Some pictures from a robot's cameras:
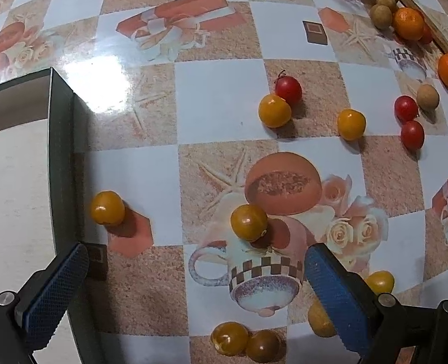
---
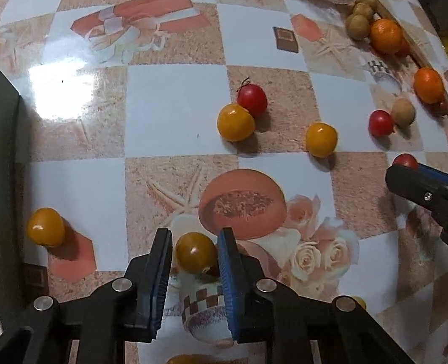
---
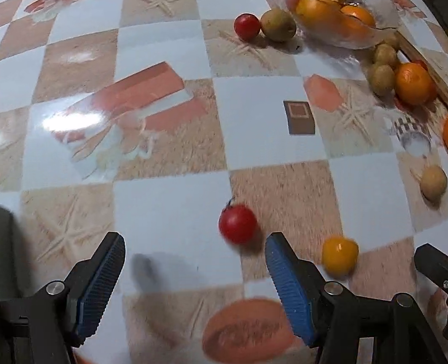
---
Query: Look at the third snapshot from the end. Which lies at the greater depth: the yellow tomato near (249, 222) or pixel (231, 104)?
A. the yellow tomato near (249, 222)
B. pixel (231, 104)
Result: B. pixel (231, 104)
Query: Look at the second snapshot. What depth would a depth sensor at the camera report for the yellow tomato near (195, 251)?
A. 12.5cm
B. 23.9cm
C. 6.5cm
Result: A. 12.5cm
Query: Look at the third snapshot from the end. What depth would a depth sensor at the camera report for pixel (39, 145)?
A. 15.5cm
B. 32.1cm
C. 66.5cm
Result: A. 15.5cm
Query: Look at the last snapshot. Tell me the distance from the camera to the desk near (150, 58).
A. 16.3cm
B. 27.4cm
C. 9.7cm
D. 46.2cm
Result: A. 16.3cm
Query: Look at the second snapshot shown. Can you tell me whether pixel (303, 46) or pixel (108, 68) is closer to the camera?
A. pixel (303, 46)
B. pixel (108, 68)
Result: B. pixel (108, 68)
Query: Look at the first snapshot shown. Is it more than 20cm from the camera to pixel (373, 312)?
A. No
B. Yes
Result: A. No
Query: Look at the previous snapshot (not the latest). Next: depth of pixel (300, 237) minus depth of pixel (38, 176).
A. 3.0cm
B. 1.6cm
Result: A. 3.0cm
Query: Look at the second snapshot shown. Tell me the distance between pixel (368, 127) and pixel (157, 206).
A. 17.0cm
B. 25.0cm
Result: A. 17.0cm
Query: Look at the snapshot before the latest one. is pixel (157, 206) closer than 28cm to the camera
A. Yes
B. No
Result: A. Yes
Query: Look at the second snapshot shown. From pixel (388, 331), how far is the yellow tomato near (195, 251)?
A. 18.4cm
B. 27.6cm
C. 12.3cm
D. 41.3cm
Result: A. 18.4cm
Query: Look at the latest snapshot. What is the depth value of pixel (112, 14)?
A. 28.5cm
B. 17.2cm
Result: B. 17.2cm
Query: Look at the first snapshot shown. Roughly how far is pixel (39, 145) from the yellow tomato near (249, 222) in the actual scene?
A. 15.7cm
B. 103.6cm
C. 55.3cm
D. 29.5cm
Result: A. 15.7cm
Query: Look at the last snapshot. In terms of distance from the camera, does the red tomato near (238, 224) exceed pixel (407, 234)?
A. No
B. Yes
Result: A. No
